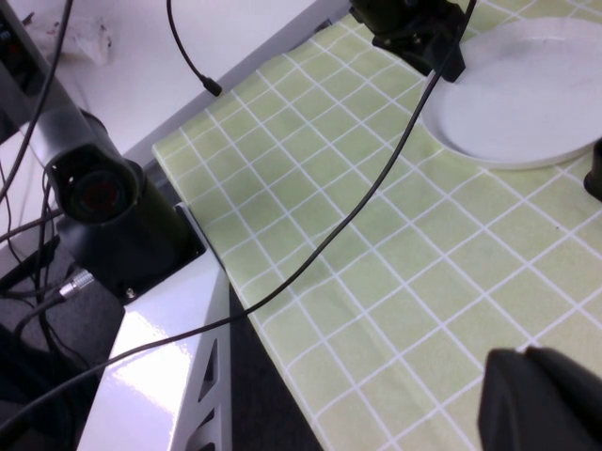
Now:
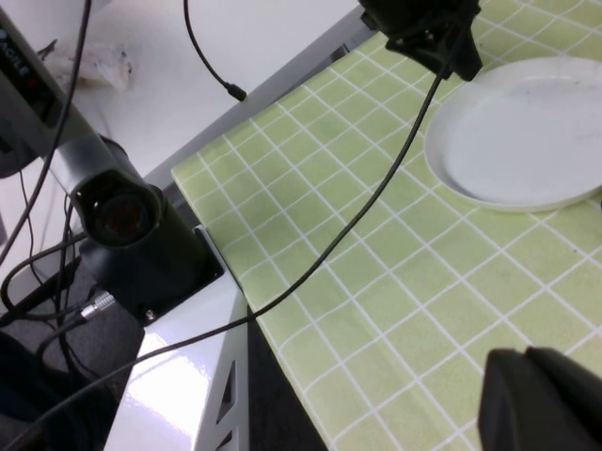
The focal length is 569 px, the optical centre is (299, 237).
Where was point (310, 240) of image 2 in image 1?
[294, 216]
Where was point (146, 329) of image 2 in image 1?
[126, 307]
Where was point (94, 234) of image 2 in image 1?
[69, 210]
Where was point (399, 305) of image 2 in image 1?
[382, 283]
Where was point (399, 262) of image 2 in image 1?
[382, 240]
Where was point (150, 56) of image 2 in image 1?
[130, 30]
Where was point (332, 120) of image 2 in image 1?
[316, 96]
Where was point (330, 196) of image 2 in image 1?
[314, 174]
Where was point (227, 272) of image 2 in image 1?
[208, 250]
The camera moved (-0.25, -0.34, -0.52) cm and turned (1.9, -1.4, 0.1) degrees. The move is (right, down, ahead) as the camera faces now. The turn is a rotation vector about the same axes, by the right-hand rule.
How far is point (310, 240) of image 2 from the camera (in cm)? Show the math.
Match in image 1: (294, 216)
Lens distortion: small
Corrected for the turn = (294, 216) rotated by (-1.9, 1.4, -0.1) degrees = (308, 235)
Shift in y = 235 - 240 = -5 px, too small to triangulate
Depth ~ 53.9 cm
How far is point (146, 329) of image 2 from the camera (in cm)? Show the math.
Match in image 1: (126, 307)
Lens distortion: small
Corrected for the turn = (126, 307) rotated by (-1.9, 1.4, -0.1) degrees = (140, 326)
Shift in x = 140 - 146 = -6 px, too small to triangulate
Depth ~ 54.5 cm
